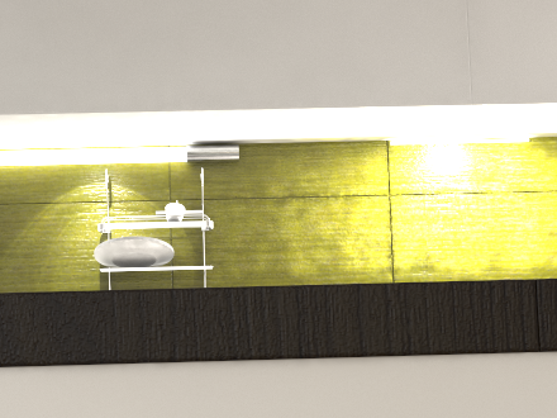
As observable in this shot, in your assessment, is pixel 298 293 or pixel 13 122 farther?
pixel 13 122

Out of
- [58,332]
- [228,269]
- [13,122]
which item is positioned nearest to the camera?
[58,332]

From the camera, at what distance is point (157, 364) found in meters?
0.80

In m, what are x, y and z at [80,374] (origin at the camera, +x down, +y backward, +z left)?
(0.12, -0.80, 0.14)

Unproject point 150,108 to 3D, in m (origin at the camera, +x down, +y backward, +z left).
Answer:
(-0.21, -2.34, 0.27)

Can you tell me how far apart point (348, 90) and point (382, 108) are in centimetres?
8

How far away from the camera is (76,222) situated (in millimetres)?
2625

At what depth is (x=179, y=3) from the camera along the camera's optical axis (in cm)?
238

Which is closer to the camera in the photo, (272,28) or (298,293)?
(298,293)

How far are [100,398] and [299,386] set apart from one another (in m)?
0.14

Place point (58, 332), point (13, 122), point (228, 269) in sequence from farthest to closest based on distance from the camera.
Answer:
point (228, 269) → point (13, 122) → point (58, 332)

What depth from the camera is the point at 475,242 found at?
8.87 feet

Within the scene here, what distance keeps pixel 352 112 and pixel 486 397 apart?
64.5 inches

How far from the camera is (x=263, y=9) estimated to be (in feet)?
7.87

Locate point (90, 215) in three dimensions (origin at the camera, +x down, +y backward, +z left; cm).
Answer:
(2, -263, 44)

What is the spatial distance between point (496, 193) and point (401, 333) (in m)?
1.97

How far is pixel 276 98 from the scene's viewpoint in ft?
7.78

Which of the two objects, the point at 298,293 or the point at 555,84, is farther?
the point at 555,84

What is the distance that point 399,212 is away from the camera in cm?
270

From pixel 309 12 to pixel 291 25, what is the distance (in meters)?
0.05

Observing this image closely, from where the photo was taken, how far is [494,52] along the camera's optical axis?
2.43m

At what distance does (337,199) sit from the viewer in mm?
2691

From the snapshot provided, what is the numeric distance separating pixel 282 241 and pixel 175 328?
186cm
